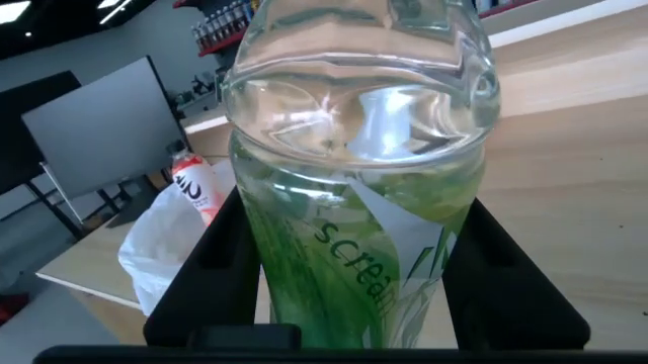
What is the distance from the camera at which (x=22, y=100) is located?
2268mm

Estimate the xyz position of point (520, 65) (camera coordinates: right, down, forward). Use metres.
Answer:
(0.319, -0.187, 0.534)

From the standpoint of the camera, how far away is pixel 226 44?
2297 mm

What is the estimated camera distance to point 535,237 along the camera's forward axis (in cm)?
36.7

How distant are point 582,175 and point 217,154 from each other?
911 mm

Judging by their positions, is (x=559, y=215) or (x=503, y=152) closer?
(x=559, y=215)

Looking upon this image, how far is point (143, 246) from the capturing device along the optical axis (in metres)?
0.574

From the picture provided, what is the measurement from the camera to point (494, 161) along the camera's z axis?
1.664ft

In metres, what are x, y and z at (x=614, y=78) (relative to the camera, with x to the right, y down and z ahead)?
(0.432, -0.152, 0.491)

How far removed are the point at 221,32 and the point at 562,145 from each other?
2.346m

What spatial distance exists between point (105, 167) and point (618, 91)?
1.160 meters

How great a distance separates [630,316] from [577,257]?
0.225 ft

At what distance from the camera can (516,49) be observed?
1.716 ft

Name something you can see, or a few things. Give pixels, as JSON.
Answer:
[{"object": "green-label bottle", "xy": [359, 202]}]

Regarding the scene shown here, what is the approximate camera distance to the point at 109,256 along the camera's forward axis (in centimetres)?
80.1

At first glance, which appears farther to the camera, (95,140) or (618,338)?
(95,140)

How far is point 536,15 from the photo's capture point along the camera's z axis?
0.432 meters

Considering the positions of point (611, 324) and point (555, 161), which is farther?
point (555, 161)
